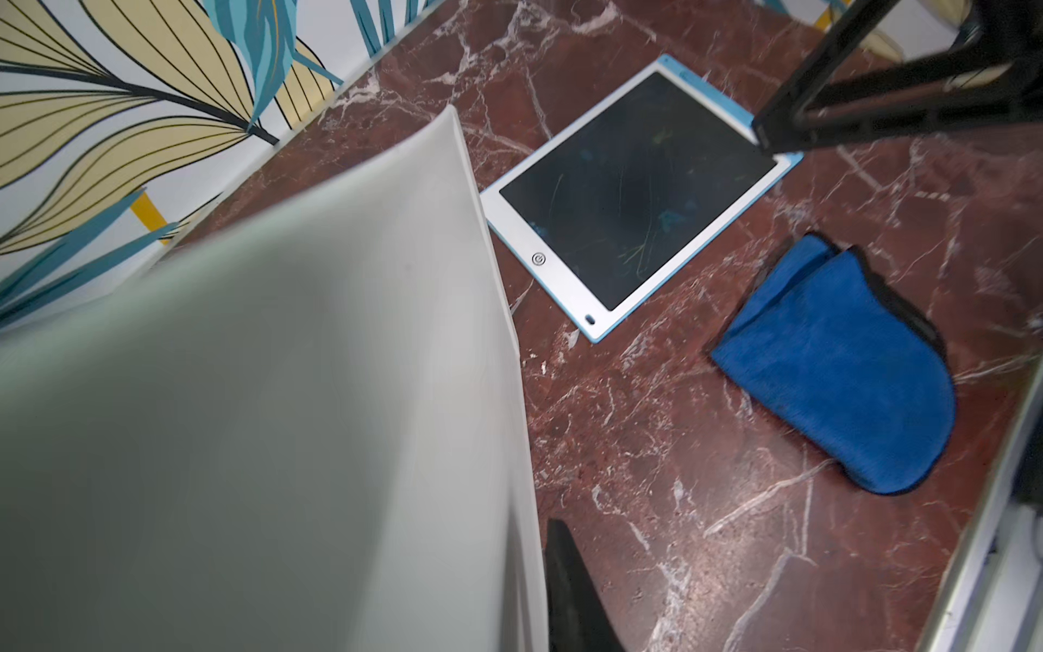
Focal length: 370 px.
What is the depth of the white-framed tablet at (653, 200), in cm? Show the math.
Physical size ≈ 18.9 cm
Edge pixels: (579, 117), (698, 250)
Size in the image = sqrt((698 - 579)^2 + (250 - 117)^2) = 178 px
Distance from the camera = focal length * physical size / size in the image = 370 * 18.9 / 178 = 39.3 cm
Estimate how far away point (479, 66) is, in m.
0.446
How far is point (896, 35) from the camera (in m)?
0.426
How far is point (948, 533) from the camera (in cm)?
26.7
